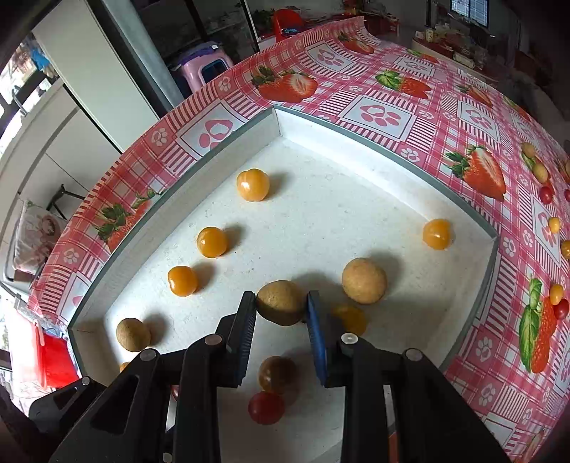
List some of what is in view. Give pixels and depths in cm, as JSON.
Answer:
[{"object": "tray", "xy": [200, 189], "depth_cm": 17.2}, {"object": "red checked strawberry tablecloth", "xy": [392, 107], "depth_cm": 19.8}, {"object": "pink stool", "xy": [203, 66], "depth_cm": 86.6}, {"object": "tan longan", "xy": [280, 302], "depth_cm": 11.0}]

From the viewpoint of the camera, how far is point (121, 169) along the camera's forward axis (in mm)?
157

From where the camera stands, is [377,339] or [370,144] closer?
[377,339]

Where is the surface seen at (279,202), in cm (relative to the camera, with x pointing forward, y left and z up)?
(16.4, 0.0, 3.1)

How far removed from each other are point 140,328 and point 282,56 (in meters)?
0.35

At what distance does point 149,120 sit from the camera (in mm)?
872

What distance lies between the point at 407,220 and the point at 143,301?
0.706 feet

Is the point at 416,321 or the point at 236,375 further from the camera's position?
the point at 416,321

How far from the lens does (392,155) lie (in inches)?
4.99

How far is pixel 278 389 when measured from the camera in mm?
97

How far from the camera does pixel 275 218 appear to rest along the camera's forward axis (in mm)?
158

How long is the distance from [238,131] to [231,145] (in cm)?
1.3

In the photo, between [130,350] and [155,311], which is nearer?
[130,350]

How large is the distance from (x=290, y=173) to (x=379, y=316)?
128 mm

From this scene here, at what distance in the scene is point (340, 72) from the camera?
0.25m

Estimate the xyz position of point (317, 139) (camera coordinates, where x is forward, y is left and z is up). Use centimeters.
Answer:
(16.7, -3.2, 8.7)

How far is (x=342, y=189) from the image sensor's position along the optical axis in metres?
0.16

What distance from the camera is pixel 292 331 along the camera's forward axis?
12.5 centimetres
